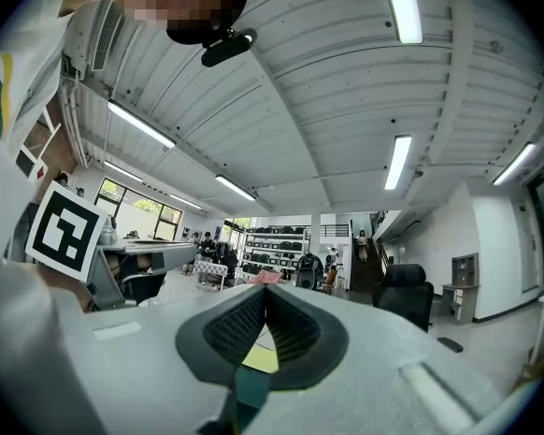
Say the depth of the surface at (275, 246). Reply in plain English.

Around 3.74 m.

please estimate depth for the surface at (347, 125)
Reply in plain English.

I'd estimate 1.52 m.

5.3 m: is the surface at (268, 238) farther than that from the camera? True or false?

false

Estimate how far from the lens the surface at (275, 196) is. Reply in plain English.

Roughly 3.81 m.

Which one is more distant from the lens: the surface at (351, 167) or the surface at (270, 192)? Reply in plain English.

The surface at (270, 192), I'd say.

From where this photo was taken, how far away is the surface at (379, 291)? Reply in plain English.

Roughly 0.86 m from the viewpoint.

